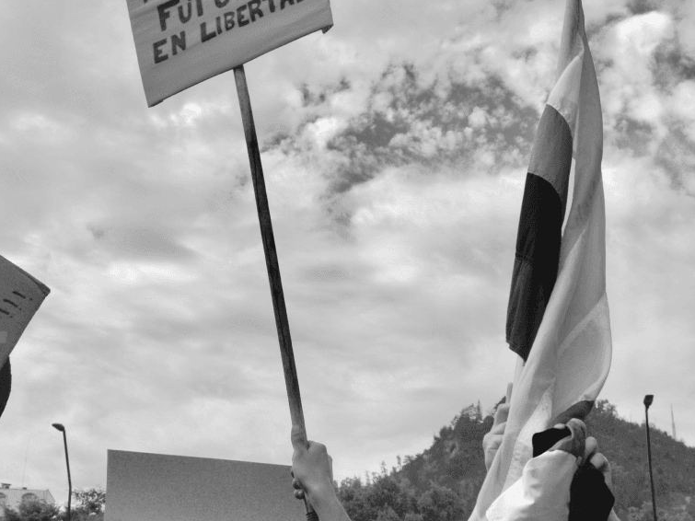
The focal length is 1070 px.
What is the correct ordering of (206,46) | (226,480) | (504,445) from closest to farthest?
(504,445) < (206,46) < (226,480)

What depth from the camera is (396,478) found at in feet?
198

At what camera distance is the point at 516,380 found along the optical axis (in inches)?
136

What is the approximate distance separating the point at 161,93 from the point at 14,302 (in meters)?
1.23

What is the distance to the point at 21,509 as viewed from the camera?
49.1 m

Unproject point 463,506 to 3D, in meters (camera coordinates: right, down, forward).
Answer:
(6.22, 13.20, 58.69)

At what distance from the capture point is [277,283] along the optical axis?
338cm

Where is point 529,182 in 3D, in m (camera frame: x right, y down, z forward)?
(0.64, -0.28, 3.78)

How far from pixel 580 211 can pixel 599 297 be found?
13.8 inches

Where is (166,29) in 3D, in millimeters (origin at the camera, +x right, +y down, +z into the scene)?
(-655, -834, 3789)

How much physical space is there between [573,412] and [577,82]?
4.56 feet

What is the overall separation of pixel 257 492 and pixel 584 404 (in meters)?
2.11

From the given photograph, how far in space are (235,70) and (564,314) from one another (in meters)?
1.40

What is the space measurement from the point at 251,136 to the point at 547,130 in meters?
1.12

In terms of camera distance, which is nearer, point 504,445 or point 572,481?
point 572,481

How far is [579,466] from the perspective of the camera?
2.71 metres

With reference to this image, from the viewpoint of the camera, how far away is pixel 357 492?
53.2m

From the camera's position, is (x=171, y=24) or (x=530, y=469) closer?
(x=530, y=469)

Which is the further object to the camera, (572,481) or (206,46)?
(206,46)

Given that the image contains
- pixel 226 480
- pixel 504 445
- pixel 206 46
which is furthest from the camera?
pixel 226 480

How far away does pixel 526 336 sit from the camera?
357 centimetres

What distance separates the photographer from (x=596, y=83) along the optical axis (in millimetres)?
4179

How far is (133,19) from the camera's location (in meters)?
3.80
